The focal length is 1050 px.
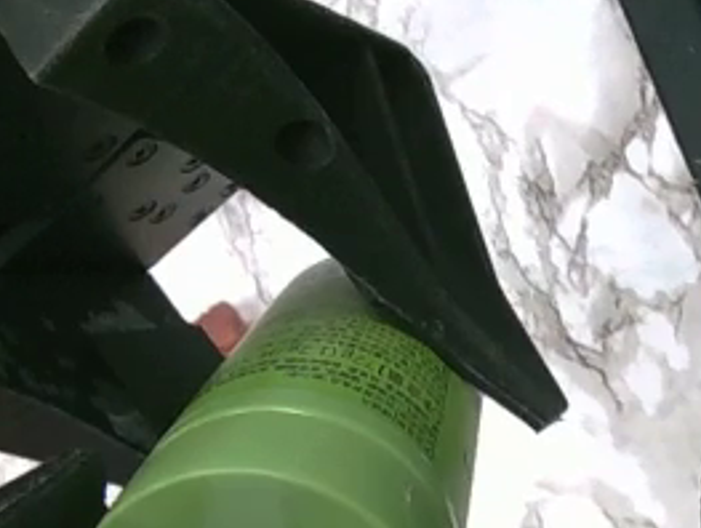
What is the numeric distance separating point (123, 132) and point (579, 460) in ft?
0.934

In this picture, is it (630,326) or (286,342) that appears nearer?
(286,342)

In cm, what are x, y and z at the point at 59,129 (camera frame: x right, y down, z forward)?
(-4.5, -2.1, 17.0)

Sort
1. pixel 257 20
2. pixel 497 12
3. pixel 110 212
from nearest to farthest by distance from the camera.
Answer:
pixel 257 20 < pixel 110 212 < pixel 497 12

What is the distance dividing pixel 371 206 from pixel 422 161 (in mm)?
37

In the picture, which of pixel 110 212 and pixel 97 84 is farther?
pixel 110 212

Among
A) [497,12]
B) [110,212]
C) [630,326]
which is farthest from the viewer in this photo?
[497,12]

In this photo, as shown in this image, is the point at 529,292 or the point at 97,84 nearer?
the point at 97,84

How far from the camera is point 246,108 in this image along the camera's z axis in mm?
152

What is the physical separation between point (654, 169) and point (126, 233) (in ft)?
0.935

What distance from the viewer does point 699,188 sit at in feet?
1.419

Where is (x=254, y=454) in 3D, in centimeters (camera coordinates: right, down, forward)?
(-1.2, 2.3, 12.8)

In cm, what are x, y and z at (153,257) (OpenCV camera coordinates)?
(-4.3, -0.1, 23.5)

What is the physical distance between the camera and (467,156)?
47.5 centimetres

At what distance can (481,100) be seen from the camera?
0.481m

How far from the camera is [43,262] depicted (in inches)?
8.06

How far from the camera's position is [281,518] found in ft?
0.409

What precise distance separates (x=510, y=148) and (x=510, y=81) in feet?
0.107

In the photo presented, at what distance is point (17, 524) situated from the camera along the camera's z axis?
4.79 inches

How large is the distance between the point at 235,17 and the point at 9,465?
16.74 inches

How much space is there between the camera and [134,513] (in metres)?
0.127

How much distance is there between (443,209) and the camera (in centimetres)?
20.4

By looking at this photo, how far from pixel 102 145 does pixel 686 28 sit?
0.344 metres
